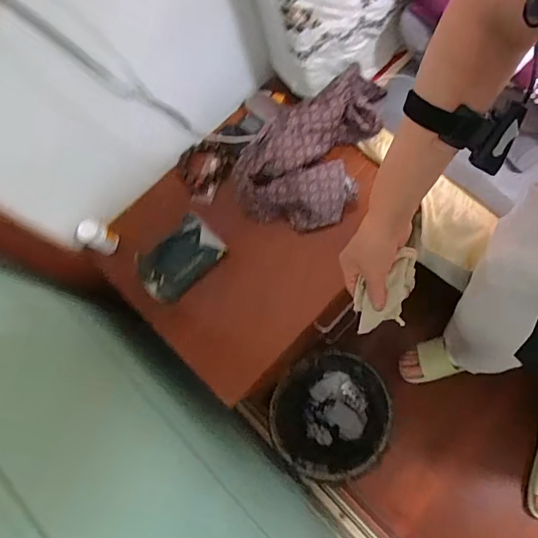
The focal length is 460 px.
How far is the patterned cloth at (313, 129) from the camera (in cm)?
85.2
